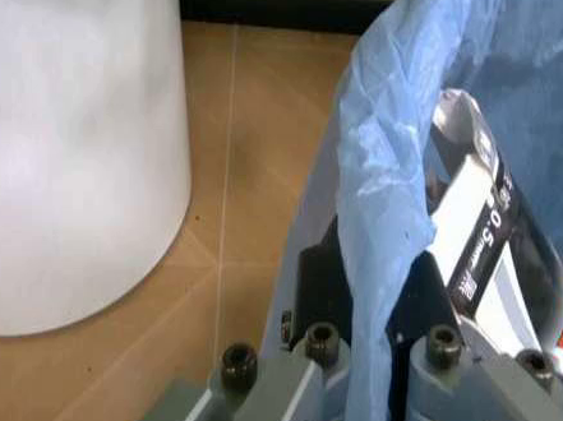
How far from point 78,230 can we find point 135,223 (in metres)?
0.06

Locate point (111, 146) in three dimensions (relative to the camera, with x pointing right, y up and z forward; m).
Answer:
(-0.155, 0.044, 0.403)

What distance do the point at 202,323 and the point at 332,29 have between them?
1.836 feet

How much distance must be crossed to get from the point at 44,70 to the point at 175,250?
0.26 m

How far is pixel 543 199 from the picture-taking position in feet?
0.61

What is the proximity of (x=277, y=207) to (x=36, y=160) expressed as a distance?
1.027 ft

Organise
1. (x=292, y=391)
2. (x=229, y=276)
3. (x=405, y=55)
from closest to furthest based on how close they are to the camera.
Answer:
(x=292, y=391), (x=405, y=55), (x=229, y=276)

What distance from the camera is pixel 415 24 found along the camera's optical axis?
0.334ft

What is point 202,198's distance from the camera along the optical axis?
1.984 feet

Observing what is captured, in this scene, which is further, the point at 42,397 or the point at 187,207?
the point at 187,207

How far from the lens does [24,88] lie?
0.33m

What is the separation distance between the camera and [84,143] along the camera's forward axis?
381mm

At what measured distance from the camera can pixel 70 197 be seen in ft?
1.31

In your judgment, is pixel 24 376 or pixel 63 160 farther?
pixel 24 376

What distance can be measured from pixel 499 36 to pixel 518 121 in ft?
0.14

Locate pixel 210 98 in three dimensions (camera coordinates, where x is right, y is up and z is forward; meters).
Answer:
(-0.118, 0.141, 0.723)

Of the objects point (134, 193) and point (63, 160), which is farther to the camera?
point (134, 193)

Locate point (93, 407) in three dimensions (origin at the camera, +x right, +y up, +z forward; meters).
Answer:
(-0.193, -0.154, 0.443)

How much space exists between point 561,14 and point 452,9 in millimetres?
56

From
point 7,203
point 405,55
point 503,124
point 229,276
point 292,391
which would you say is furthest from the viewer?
point 229,276

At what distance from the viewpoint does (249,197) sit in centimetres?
61.3

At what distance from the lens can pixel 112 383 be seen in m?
0.46

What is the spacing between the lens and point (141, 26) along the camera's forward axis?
0.39m
